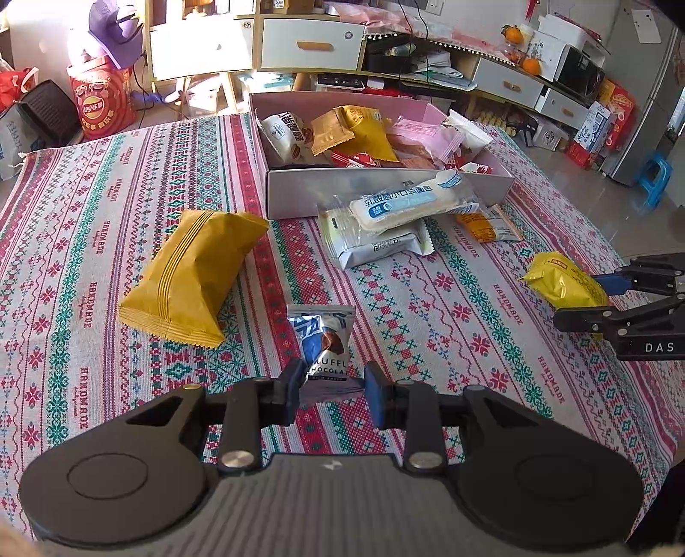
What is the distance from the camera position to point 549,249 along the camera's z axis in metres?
0.288

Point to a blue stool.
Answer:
[653,172]

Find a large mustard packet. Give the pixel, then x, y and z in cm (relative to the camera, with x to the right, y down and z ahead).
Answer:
(197,270), at (-7.4, -1.3, 16.4)

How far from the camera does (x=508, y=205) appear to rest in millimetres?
326

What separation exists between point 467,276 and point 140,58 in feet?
4.747

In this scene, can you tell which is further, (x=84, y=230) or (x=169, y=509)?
(x=84, y=230)

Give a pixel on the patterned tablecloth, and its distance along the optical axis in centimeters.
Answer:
(129, 180), 26.7 centimeters

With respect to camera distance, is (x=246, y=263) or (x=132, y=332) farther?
(x=246, y=263)

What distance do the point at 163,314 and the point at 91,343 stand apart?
0.069m

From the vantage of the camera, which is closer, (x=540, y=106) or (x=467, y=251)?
(x=467, y=251)

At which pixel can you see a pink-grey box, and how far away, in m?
(303, 193), 0.237 m

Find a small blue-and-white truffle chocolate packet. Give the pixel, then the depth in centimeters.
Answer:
(322,339), 14.8 centimeters

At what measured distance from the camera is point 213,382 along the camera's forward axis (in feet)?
0.561

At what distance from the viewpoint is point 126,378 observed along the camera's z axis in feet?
0.524

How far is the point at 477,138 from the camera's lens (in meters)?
0.292

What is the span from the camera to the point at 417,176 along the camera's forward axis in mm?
251

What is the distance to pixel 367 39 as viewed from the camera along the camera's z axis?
2.951 ft

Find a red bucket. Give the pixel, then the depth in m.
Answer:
(103, 103), 0.809 m

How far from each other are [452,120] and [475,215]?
0.460 feet

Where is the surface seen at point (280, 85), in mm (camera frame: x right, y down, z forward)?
(-203, -808, 1040)

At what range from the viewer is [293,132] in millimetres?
262

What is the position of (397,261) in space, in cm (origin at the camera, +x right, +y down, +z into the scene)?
(4.9, -2.4, 23.9)

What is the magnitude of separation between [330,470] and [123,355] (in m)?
0.172
